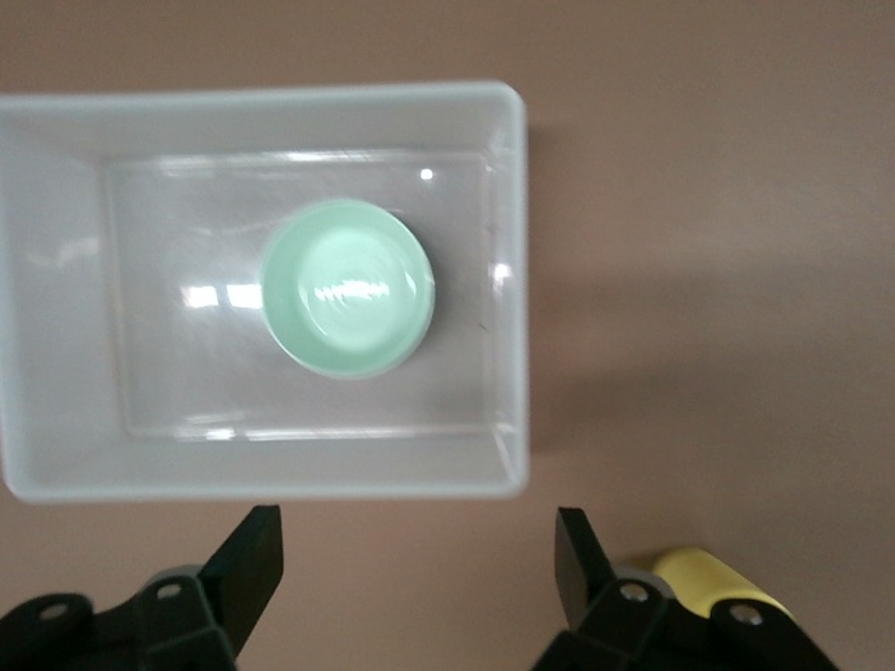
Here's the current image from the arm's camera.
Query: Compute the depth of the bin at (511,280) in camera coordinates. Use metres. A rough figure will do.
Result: The camera is separated from the bin at (511,280) by 0.34 m.
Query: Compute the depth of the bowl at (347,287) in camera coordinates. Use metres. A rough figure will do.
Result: The camera is separated from the bowl at (347,287) by 0.42 m.
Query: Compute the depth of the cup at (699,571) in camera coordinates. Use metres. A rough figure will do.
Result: The camera is separated from the cup at (699,571) by 0.39 m.
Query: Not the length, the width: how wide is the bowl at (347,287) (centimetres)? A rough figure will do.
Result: Measured across, the bowl at (347,287) comes to 13 cm.
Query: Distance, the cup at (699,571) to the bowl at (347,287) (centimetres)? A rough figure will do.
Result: distance from the cup at (699,571) to the bowl at (347,287) is roughly 34 cm
